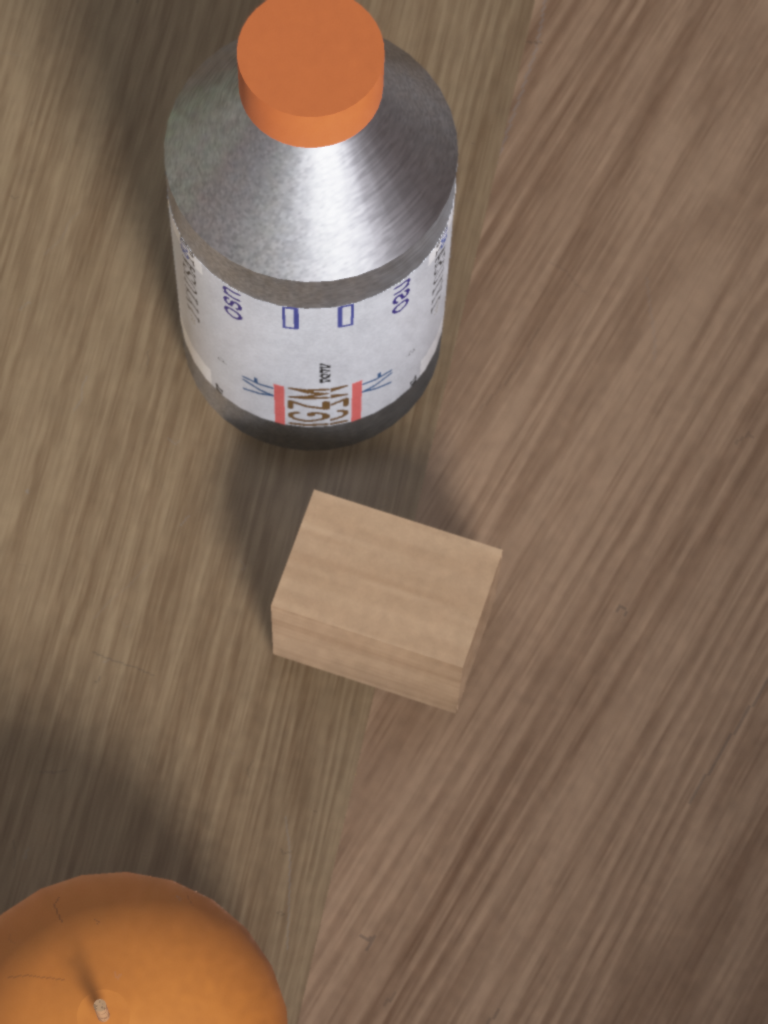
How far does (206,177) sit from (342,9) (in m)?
0.05

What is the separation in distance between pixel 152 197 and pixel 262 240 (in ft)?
0.40

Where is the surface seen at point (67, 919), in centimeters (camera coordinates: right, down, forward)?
(-6.5, 8.4, 59.9)

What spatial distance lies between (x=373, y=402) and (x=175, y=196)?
0.09 meters

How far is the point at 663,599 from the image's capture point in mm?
694

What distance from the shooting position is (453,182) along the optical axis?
0.63 metres

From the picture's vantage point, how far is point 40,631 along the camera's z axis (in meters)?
0.69

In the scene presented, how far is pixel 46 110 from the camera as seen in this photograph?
73.8 centimetres

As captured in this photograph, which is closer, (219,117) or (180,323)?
(219,117)

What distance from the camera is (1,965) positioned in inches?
23.51

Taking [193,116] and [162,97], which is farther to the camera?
[162,97]

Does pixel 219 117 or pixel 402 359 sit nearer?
pixel 219 117

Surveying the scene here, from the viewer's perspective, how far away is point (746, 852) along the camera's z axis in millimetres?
672

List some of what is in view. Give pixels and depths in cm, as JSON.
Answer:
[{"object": "block", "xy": [384, 601], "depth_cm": 65.6}]

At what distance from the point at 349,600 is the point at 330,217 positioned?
0.306 feet

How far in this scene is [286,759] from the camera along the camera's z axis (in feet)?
2.22

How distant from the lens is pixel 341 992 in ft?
2.16

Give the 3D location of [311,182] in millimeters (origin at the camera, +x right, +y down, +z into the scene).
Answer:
(-15, -68, 606)
